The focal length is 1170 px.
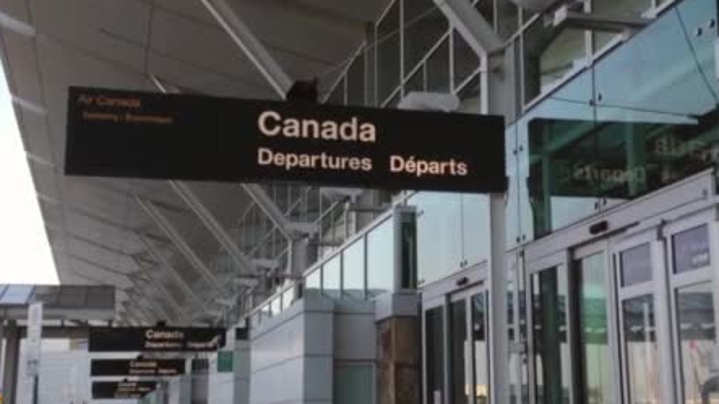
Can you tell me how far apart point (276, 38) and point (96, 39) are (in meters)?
5.84

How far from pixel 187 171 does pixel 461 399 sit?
250 inches

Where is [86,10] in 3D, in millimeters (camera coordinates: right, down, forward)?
(-5521, -3878, 23762)

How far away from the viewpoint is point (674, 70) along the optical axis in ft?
29.8

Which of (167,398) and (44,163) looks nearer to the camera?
(44,163)

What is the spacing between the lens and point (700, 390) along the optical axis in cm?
672

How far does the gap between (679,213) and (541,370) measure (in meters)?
4.50

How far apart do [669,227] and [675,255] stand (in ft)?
0.58

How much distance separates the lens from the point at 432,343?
15463mm

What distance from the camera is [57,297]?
39173mm

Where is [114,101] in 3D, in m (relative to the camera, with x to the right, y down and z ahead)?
(-1.90, -0.78, 9.11)

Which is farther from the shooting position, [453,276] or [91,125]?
[453,276]

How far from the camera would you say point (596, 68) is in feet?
34.9

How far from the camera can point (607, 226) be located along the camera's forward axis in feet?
31.9

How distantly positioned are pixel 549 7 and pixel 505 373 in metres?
3.23

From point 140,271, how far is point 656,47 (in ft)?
160

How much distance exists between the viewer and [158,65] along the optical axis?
2544 centimetres

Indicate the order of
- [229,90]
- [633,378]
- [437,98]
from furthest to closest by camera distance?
[229,90] > [437,98] > [633,378]

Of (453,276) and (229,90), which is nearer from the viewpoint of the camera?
(453,276)

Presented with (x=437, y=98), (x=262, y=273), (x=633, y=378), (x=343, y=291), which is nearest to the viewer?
(x=633, y=378)

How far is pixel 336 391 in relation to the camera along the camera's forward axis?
1766 cm

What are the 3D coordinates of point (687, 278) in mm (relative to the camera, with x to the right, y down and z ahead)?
(1873, 436, 6673)

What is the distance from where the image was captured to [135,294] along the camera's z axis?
64.2m
